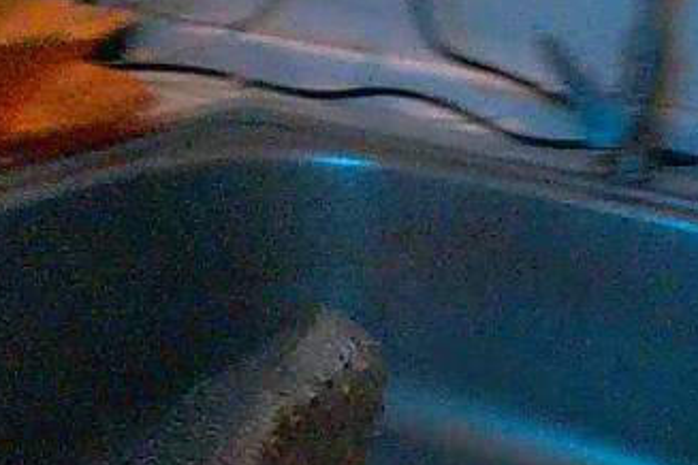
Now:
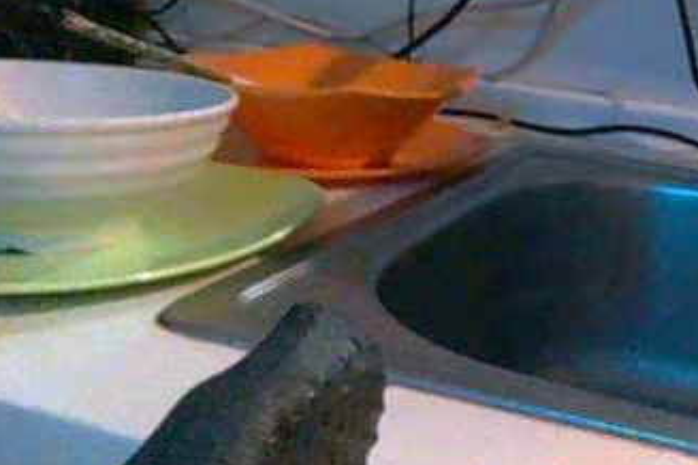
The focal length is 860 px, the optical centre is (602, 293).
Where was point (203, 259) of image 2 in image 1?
out of view
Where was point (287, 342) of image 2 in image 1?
on the gripper
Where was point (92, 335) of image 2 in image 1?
out of view
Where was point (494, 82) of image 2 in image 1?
[236, 32]
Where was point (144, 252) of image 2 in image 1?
out of view
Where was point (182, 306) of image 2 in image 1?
out of view
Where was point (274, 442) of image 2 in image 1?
on the gripper
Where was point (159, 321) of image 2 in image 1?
out of view
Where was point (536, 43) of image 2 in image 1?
out of view
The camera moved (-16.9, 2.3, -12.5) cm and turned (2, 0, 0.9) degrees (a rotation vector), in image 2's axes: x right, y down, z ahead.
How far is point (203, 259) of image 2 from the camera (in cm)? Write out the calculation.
In image 1: out of view, so can't triangulate
Depth by eye ~ 35.3 cm
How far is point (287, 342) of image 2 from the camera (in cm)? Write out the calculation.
In image 1: it moves with the camera, so can't triangulate
Depth by eye ~ 8.4 cm
